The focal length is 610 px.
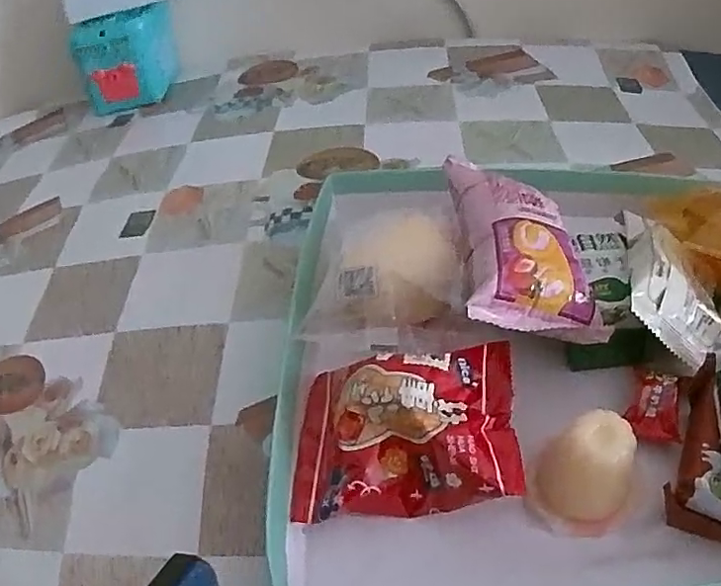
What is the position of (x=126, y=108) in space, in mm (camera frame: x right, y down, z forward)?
(-216, -171, 507)

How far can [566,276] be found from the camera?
0.759 feet

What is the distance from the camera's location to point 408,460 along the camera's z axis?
8.59 inches

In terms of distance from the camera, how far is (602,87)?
458 mm

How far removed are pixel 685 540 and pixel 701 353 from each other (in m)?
0.082

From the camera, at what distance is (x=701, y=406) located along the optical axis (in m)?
0.217

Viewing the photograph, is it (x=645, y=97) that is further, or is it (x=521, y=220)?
(x=645, y=97)

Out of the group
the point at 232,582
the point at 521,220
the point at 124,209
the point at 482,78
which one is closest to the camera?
the point at 232,582

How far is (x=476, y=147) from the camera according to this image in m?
0.399

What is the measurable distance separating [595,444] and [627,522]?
0.044 m

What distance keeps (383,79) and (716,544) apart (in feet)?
1.375

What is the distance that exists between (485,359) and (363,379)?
0.161 feet

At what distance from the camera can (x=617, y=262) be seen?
27.1 centimetres

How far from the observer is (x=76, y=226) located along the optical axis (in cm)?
38.8

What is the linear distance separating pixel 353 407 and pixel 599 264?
0.452 ft

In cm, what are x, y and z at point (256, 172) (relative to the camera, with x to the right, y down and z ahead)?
(-7.1, -8.1, 40.1)

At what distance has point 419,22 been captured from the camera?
0.531 metres

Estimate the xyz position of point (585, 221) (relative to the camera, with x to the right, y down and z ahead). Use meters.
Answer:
(0.128, -0.044, 0.333)

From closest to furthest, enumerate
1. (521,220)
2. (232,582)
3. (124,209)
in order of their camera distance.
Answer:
(232,582), (521,220), (124,209)

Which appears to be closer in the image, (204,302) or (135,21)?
(204,302)

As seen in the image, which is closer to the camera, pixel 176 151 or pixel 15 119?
pixel 176 151

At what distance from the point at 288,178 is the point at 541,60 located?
0.255 meters

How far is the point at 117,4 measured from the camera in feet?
1.453
